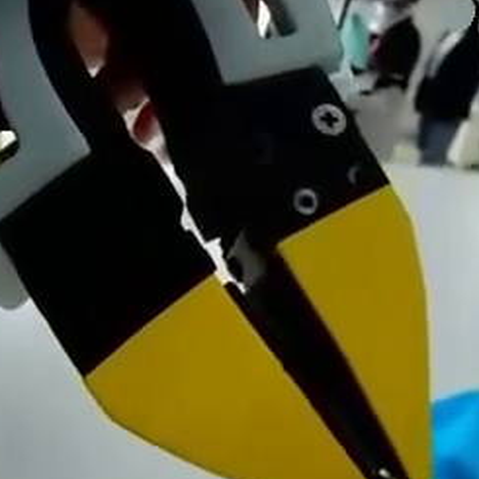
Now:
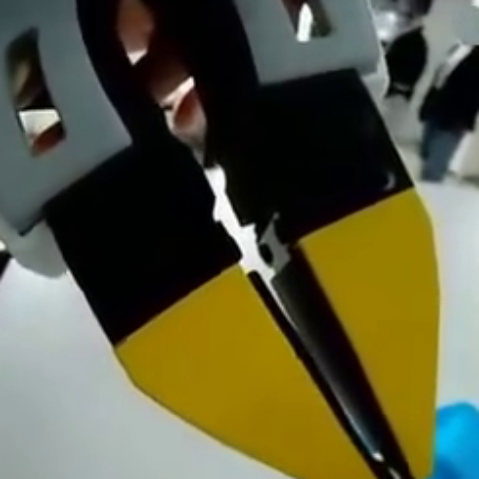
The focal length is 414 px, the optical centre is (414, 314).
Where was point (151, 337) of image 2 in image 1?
on the gripper
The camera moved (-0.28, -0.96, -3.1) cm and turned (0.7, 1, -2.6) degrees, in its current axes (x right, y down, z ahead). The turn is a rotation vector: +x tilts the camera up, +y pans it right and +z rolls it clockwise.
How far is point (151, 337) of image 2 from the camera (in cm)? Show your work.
Match in image 1: it moves with the camera, so can't triangulate
Depth by eye: about 4.5 cm
